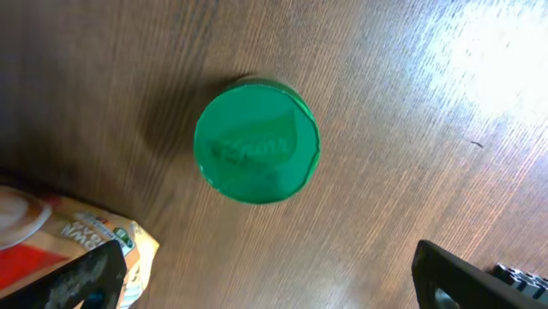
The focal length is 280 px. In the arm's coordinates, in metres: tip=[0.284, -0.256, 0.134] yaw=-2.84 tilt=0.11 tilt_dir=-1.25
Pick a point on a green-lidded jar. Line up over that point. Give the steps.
Green-lidded jar: at (258, 132)
Going straight down, the gripper lands at: (272, 183)
Offset right in the picture ~ -0.007 m
Offset up in the picture ~ 0.028 m
Picture right, in the arm's axes = (cos(yaw), sin(yaw)) = (cos(-2.84), sin(-2.84)) = (-0.955, -0.297)
Picture up, in the arm's axes = (-sin(yaw), cos(yaw)) = (0.297, -0.955)
Move = offset right * picture right + offset up * picture up = -0.007 * (-0.955, -0.297) + 0.028 * (0.297, -0.955) = (0.015, -0.025) m
Target = tip + move = (0.284, -0.256) + (0.015, -0.025) = (0.299, -0.281) m
Length of the move = sqrt(0.015**2 + (-0.025)**2) = 0.029 m
Lined up to begin with (within 0.02 m)? 0.029 >= 0.02, so no
